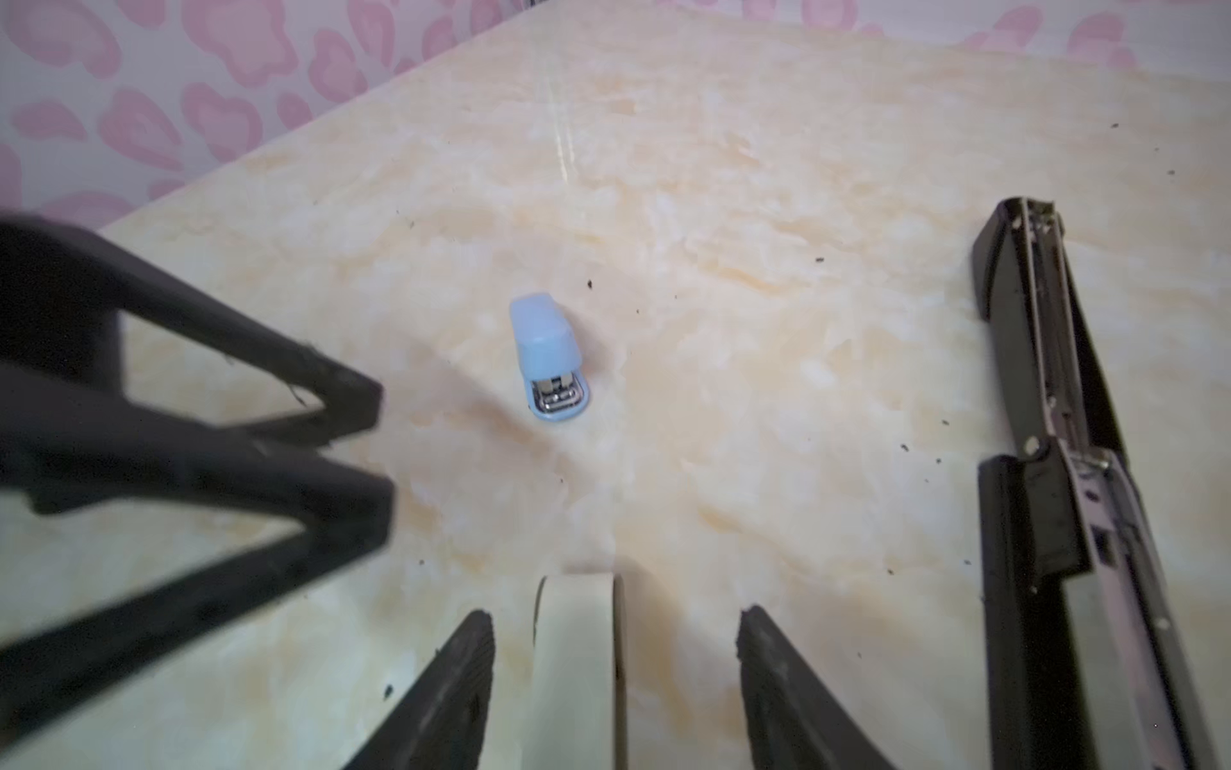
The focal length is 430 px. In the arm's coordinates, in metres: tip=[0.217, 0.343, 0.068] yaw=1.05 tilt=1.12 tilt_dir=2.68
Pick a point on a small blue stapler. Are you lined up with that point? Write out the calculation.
Small blue stapler: pixel (549, 354)
Spot straight below the gripper: (628, 667)
Gap right in the image ~ -0.026 m
Gap up in the image ~ 0.098 m
Image right, in the arm's axes = (cos(yaw), sin(yaw)) = (cos(1.05), sin(1.05)) = (0.498, 0.867)
Image up, in the arm's axes = (-sin(yaw), cos(yaw)) = (-0.867, 0.498)
Move = gap right * image right + gap up * image up = -0.026 * (0.498, 0.867) + 0.098 * (-0.867, 0.498) = (-0.098, 0.026) m
Goal = tip + move = (0.217, 0.343) + (-0.098, 0.026) = (0.119, 0.369) m
Length of the move = sqrt((-0.098)**2 + 0.026**2) = 0.101 m
Lined up (within 0.02 m)? 0.101 >= 0.02, so no
